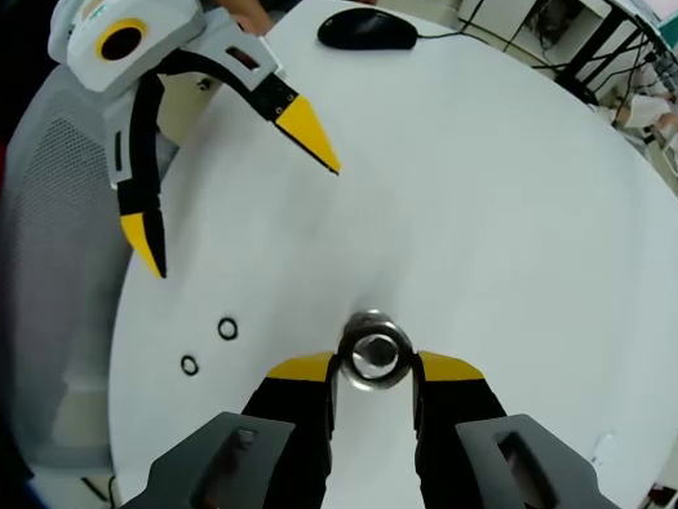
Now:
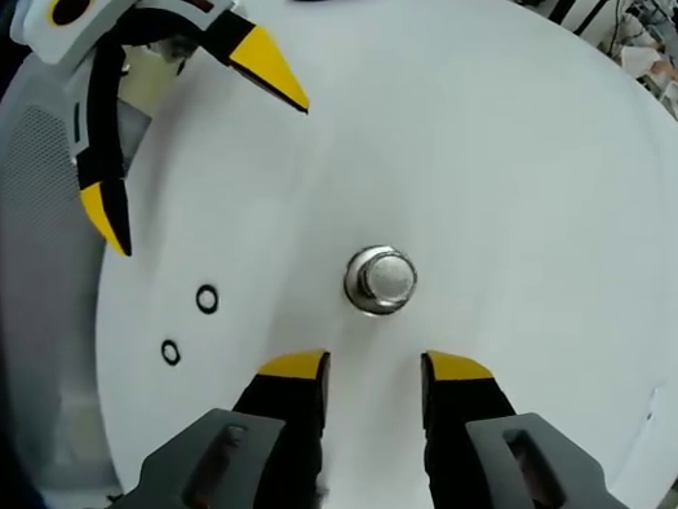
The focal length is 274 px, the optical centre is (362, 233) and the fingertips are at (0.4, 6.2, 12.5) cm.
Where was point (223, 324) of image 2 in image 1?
[239, 349]
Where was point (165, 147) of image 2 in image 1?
[193, 178]
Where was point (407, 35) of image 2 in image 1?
[425, 101]
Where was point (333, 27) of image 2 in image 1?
[359, 84]
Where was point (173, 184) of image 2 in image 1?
[200, 213]
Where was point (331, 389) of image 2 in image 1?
[338, 399]
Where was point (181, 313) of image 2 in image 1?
[202, 334]
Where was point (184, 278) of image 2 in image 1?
[207, 304]
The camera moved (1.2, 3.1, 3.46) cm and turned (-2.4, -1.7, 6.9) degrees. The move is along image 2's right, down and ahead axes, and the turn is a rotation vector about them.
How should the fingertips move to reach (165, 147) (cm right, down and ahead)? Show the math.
In image 1: (193, 178)
Lens distortion: too large to triangulate
Depth: about 16.8 cm
Right of the camera: about -15.6 cm
Down from the camera: about -6.8 cm
Offset = (right, down, depth) - fingertips = (-15.6, -6.8, 16.8) - (0.4, 6.2, 12.5) = (-16.0, -13.0, 4.3) cm
If I closed now, would that point be between the fingertips? no
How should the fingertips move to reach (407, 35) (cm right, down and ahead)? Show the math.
In image 1: (425, 101)
Lens distortion: too large to triangulate
Depth: about 19.0 cm
Right of the camera: about 3.9 cm
Down from the camera: about -17.1 cm
Offset = (right, down, depth) - fingertips = (3.9, -17.1, 19.0) - (0.4, 6.2, 12.5) = (3.5, -23.3, 6.5) cm
If I closed now, would that point be between the fingertips? no
